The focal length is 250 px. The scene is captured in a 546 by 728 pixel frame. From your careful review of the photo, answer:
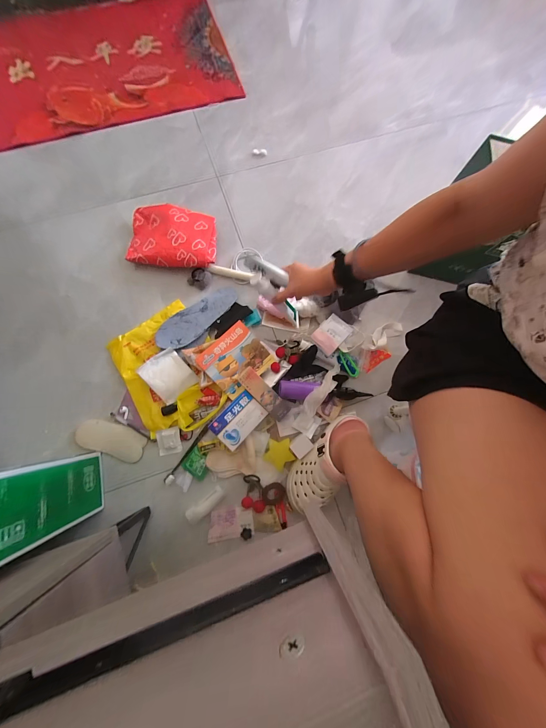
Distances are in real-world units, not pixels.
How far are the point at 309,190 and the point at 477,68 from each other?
0.92 m

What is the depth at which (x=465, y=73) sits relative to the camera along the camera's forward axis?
97.3cm

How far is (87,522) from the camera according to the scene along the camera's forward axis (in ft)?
1.81

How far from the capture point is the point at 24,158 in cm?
83.9

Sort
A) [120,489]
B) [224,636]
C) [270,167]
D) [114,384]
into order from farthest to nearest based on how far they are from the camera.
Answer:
[270,167]
[114,384]
[120,489]
[224,636]

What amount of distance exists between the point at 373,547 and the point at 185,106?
1.38 m

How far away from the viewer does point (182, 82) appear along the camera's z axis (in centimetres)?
93.6

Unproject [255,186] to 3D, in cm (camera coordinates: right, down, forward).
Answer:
(-5.6, -58.1, 83.5)

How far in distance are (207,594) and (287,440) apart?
1.391 feet

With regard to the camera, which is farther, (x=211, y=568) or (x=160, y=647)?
(x=211, y=568)

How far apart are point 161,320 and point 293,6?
1637 millimetres

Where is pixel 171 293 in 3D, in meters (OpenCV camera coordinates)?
(-0.294, -0.205, 0.736)

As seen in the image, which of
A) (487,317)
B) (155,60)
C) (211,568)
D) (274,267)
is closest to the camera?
(211,568)

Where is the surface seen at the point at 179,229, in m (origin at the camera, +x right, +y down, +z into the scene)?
(-0.265, -0.381, 0.721)

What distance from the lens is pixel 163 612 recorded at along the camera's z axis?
0.19 metres

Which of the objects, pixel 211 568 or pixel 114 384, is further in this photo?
pixel 114 384

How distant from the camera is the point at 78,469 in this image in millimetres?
532

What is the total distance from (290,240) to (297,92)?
716 mm

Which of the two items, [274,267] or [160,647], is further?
[274,267]

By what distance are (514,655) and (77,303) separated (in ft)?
3.19

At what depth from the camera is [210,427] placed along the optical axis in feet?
1.94

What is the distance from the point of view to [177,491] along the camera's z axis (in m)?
0.59

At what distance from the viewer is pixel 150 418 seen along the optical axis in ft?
2.09
